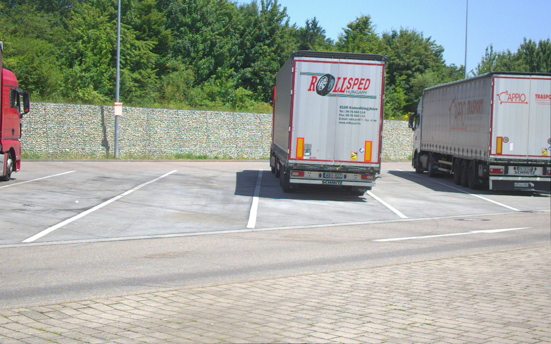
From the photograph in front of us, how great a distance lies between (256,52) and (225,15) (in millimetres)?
2938

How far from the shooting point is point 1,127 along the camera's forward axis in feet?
90.5

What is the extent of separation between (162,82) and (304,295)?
4560 cm

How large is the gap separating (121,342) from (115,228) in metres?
11.1

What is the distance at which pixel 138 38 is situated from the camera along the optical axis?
5243 centimetres

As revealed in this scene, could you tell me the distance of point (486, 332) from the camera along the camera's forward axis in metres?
7.77

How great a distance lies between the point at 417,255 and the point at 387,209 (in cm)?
1056

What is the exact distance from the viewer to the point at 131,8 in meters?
55.0

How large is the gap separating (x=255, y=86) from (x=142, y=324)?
52342 mm

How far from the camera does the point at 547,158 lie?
31930 mm

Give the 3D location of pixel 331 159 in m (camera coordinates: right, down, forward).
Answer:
(1.58, -0.25, 26.80)

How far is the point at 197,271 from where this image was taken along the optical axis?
1190 cm

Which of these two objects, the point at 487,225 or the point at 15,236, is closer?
the point at 15,236

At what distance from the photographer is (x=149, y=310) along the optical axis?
8.31 metres

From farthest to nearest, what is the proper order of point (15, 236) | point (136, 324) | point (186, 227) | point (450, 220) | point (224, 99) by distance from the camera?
1. point (224, 99)
2. point (450, 220)
3. point (186, 227)
4. point (15, 236)
5. point (136, 324)

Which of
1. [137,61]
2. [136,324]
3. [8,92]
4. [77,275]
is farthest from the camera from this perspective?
[137,61]

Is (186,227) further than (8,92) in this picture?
No

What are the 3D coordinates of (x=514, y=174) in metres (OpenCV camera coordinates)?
(7.88, 0.19, 32.17)

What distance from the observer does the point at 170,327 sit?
7.52 metres

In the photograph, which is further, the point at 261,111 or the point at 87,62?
the point at 261,111

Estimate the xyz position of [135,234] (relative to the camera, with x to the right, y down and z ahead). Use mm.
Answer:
(-2408, 1145, 17176)

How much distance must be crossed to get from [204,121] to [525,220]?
3232 cm

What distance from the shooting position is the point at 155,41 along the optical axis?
53715 mm
